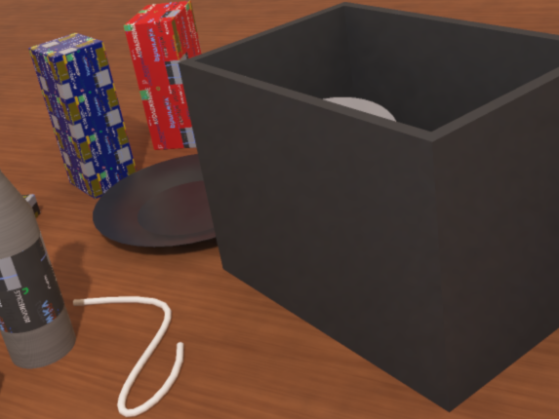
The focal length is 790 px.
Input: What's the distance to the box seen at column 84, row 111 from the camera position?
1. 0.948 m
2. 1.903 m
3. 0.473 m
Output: 1. 0.948 m
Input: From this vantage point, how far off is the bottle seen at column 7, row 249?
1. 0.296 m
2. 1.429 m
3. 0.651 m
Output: 3. 0.651 m
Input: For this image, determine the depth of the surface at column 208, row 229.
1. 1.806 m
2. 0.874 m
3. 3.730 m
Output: 2. 0.874 m
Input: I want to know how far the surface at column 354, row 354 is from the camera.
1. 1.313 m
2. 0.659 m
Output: 2. 0.659 m
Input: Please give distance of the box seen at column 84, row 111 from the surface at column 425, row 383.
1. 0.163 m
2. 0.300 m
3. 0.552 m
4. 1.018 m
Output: 3. 0.552 m
